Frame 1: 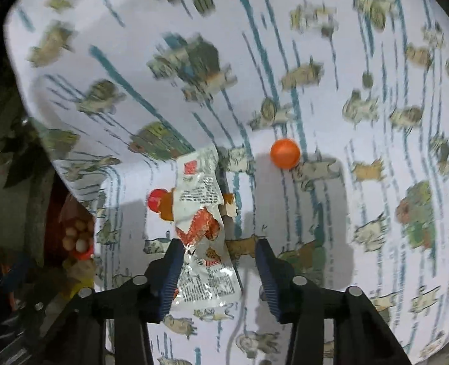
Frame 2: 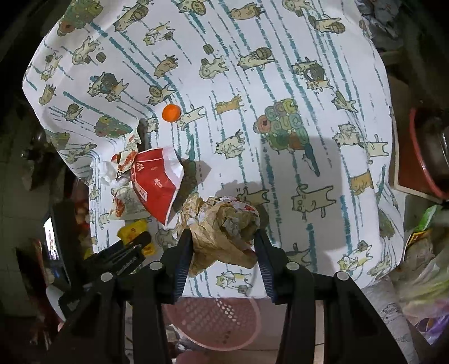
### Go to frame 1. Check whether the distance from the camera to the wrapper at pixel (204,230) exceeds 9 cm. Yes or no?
Yes

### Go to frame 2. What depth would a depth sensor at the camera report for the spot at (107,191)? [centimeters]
Around 31.0 cm

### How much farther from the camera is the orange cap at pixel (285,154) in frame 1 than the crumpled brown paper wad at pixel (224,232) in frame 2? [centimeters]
8.2 cm

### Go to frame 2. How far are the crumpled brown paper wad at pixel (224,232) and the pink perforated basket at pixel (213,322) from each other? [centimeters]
Around 46.3 cm

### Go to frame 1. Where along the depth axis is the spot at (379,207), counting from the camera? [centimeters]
Around 15.1 cm

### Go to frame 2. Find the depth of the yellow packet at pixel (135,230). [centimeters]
Around 23.6 cm

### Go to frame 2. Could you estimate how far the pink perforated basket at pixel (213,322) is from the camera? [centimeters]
Around 39.3 cm

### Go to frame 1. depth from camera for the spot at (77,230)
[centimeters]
Around 43.7 cm

